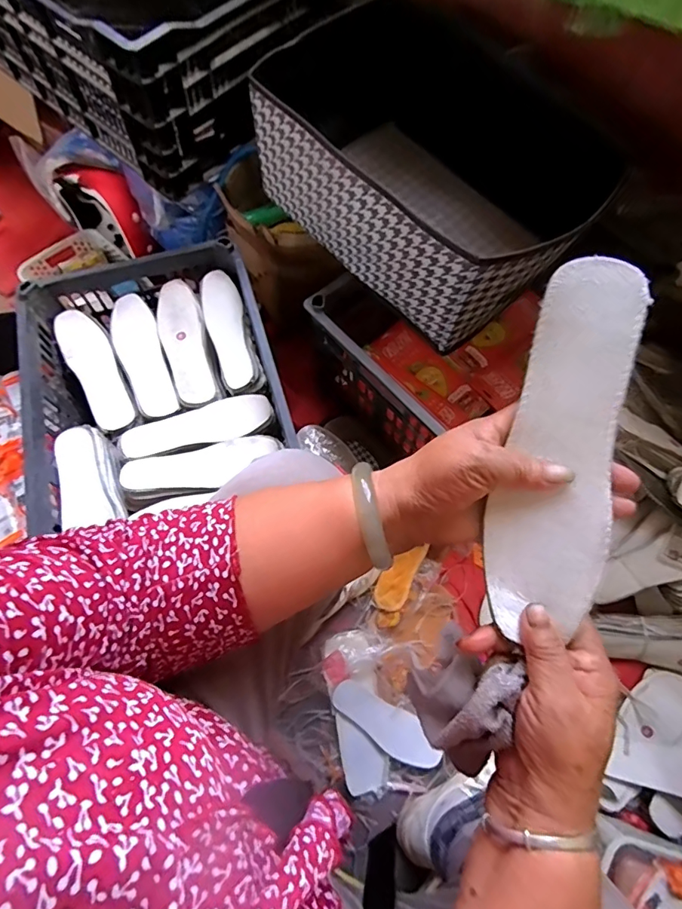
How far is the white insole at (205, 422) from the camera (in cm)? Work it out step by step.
Endpoints: (119, 447), (272, 406)
True size ≈ 23.3 cm
Size in the image = √((272 - 119)² + (447 - 406)²) = 158 px
Focal length ≈ 470 px
Distance = focal length · true size / size in the image = 470 · 23.3 / 158 = 69.3 cm
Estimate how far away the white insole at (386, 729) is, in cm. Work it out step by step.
Endpoints: (340, 682), (437, 766)
True size ≈ 19.2 cm
Size in the image = √((437 - 340)² + (766 - 682)²) = 128 px
Distance = focal length · true size / size in the image = 470 · 19.2 / 128 = 70.5 cm
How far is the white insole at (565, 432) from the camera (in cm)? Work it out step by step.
Endpoints: (580, 257), (515, 643)
True size ≈ 23.7 cm
Size in the image = √((580 - 515)² + (643 - 257)²) = 391 px
Distance = focal length · true size / size in the image = 470 · 23.7 / 391 = 28.5 cm
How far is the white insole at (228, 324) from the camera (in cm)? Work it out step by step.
Endpoints: (215, 270), (242, 390)
True size ≈ 19.7 cm
Size in the image = √((242 - 215)² + (390 - 270)²) = 123 px
Distance = focal length · true size / size in the image = 470 · 19.7 / 123 = 75.3 cm
